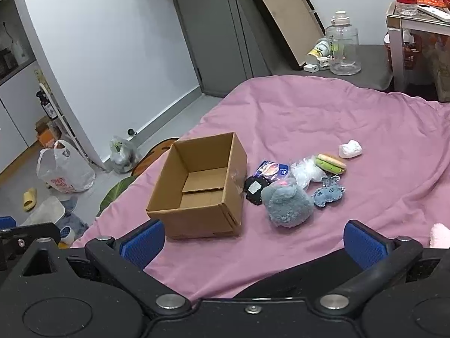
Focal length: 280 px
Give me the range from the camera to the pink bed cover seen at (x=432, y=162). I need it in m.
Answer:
Estimated at 0.507 metres.
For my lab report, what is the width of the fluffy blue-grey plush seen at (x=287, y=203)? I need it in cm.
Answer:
I'd estimate 7.0 centimetres.
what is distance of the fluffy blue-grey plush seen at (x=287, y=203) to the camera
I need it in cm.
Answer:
Depth: 44.1 centimetres.
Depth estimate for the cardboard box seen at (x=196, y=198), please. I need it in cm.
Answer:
59.7 centimetres or so.
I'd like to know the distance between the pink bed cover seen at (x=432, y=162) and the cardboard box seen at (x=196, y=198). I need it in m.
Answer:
Looks like 0.520 metres.
